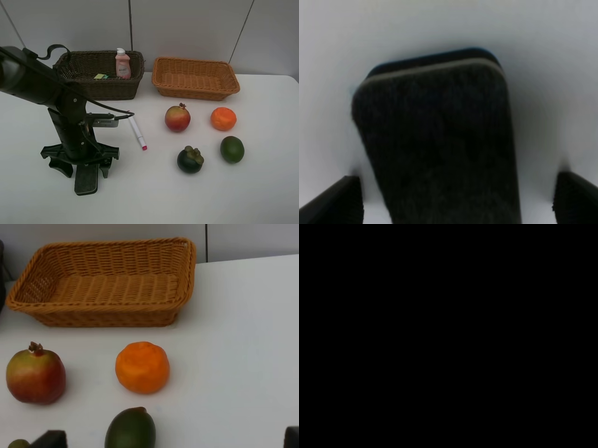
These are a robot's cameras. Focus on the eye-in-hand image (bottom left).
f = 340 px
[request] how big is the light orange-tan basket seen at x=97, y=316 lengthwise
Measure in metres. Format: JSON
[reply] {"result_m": 0.302}
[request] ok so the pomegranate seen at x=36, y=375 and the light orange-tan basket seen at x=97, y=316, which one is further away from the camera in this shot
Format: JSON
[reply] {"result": "light orange-tan basket"}
